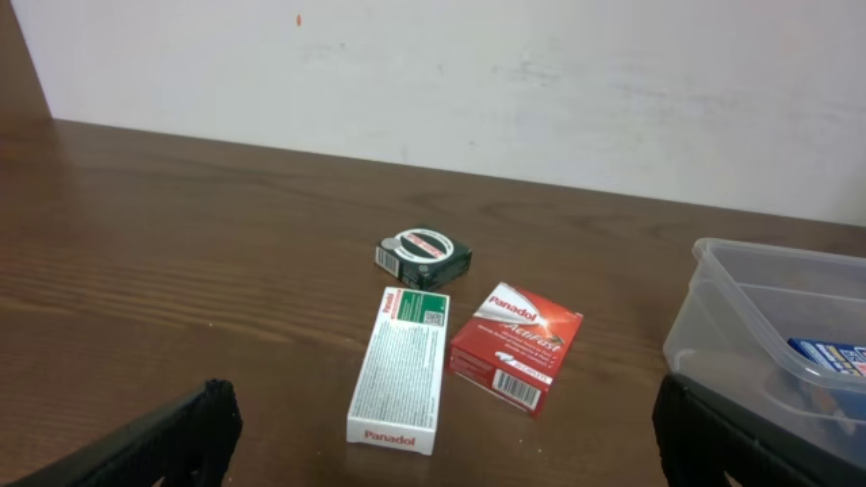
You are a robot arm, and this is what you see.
Query: Given the gripper's current pointing direction, how far ahead of the fingertips is the red Panadol box at column 512, row 342?
A: 170 millimeters
B: 73 millimeters
C: 111 millimeters
Result: A
Query: Relative to the hand, does the container at column 774, row 295 fall on the left or right?
A: right
B: left
Result: A
Query: does the gripper need to shift right to line up with the red Panadol box at column 512, row 342
A: Yes
B: No
Result: A
